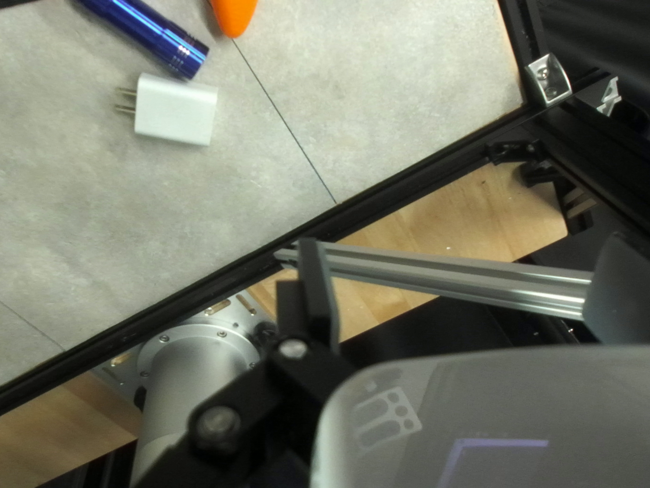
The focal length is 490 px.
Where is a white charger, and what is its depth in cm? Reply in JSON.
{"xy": [175, 104], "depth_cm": 32.2}
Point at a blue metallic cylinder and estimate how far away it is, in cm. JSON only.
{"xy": [133, 21], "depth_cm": 29.9}
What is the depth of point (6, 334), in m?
0.459
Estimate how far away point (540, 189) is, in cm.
41.3
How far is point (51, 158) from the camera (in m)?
0.364
